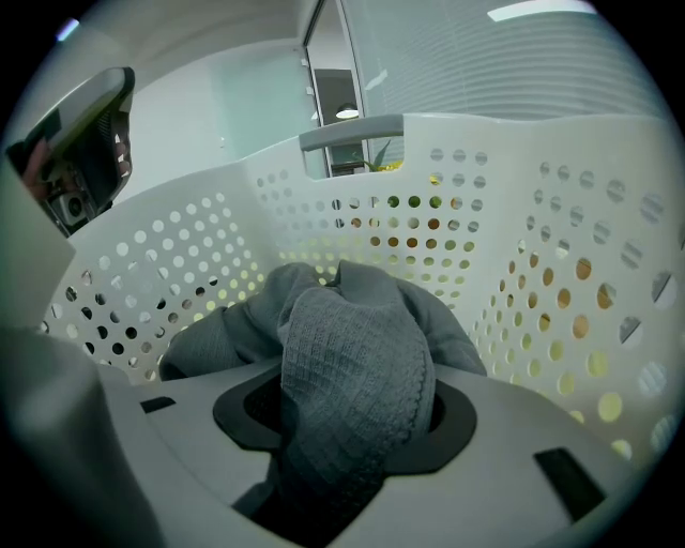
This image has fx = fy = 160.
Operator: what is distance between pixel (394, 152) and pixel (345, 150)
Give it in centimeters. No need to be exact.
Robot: 140 centimeters
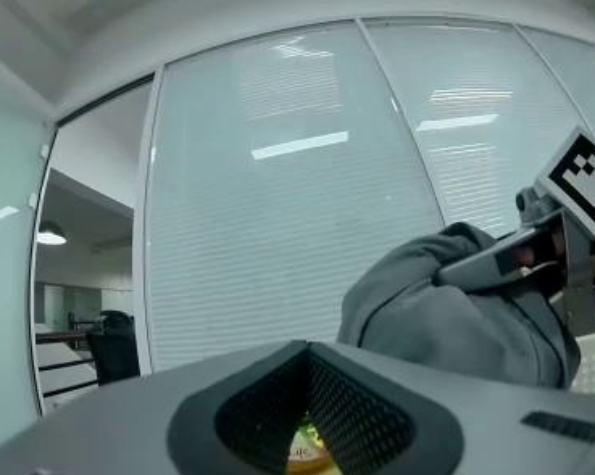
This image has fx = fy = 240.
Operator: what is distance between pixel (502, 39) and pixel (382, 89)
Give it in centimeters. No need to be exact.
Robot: 99 centimeters
